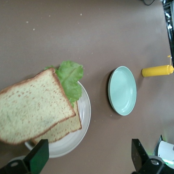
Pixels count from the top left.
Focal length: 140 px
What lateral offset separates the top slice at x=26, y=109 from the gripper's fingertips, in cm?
Left: 13.1 centimeters.
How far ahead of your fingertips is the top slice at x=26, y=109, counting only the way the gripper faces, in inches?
~4.2 inches.
